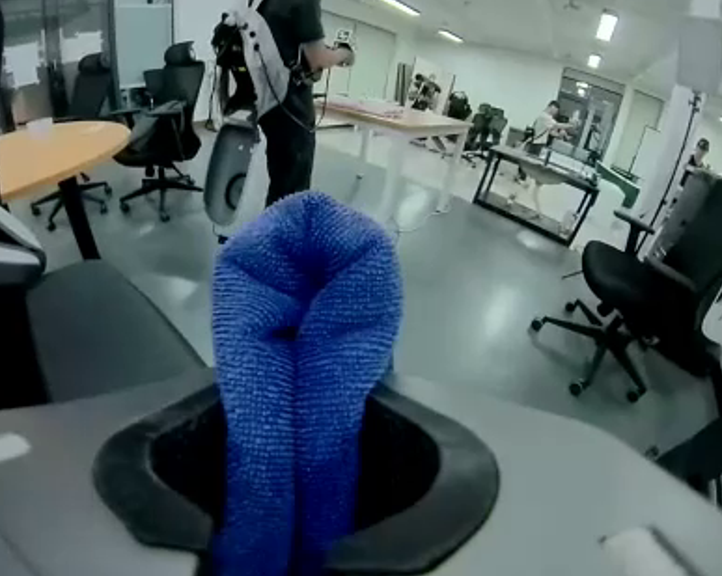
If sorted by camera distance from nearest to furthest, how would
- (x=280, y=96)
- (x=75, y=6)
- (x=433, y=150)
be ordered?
(x=280, y=96)
(x=75, y=6)
(x=433, y=150)

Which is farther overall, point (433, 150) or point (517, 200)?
point (433, 150)

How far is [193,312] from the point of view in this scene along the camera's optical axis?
44.88 inches

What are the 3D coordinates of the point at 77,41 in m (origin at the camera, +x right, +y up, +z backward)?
(-3.539, 3.016, -1.541)

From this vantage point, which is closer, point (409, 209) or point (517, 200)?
point (409, 209)

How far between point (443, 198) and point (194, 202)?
6.512 feet

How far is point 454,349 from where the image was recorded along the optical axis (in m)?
1.28

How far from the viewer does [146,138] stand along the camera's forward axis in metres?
1.22

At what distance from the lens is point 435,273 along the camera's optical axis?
5.526ft

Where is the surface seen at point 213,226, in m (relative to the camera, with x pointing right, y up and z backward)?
(-0.950, 0.377, -1.630)

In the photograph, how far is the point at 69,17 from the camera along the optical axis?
4.135 ft

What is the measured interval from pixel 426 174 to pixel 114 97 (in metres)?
4.44

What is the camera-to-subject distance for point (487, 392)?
44.70 inches

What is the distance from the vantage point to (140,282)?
1.17 m

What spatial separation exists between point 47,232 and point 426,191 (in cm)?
324.1

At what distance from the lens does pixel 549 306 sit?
63.40 inches

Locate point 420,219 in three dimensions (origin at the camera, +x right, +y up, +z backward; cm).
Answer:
(47.9, 52.6, -218.9)

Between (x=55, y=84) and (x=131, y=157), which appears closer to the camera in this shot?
(x=131, y=157)

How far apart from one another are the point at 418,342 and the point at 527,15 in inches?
194.93

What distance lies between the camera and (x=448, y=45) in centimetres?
484.2

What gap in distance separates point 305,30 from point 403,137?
727 millimetres

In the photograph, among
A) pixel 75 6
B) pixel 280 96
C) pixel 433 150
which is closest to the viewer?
pixel 280 96

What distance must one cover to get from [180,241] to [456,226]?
198.8 cm
